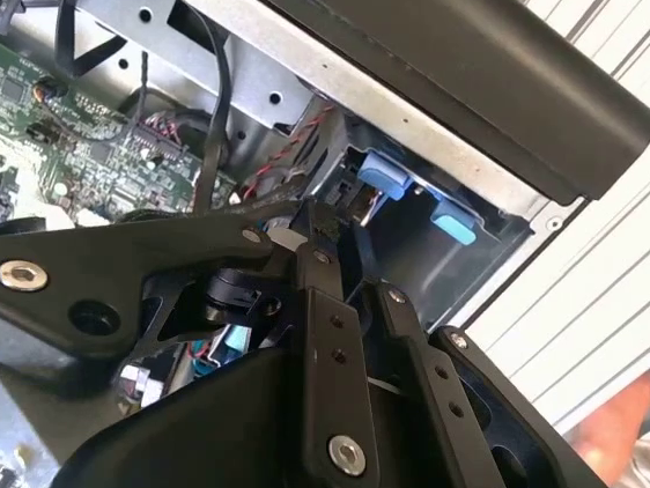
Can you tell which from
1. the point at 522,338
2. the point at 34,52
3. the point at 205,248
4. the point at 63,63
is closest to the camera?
the point at 205,248

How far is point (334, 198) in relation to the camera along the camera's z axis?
0.166 meters

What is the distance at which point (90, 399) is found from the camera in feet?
0.219

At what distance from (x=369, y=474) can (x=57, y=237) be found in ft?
0.208

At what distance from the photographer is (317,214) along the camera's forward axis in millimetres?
143

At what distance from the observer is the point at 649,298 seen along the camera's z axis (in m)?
0.370

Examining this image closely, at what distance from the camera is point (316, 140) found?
195 millimetres

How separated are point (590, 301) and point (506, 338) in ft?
0.236

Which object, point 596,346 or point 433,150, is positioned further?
point 596,346

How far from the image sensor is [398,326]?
0.363ft

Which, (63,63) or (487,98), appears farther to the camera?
(63,63)

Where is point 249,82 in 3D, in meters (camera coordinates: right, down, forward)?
(-0.033, -0.069, 0.197)

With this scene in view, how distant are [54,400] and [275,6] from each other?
10.7cm

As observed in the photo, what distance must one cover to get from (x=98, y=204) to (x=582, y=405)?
17.70 inches

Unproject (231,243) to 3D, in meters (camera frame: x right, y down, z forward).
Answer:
(-0.021, 0.000, 0.103)

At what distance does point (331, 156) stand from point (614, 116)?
0.290 feet

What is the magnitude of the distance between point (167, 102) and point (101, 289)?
24.4 centimetres

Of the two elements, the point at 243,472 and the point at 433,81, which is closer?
the point at 243,472

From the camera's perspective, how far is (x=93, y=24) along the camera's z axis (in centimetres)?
26.7

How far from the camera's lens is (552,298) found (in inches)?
14.55

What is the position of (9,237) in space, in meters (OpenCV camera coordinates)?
(-0.050, -0.001, 0.071)

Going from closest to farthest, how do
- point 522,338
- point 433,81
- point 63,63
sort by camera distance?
point 433,81 → point 63,63 → point 522,338

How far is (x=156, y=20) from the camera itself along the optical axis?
0.609 feet
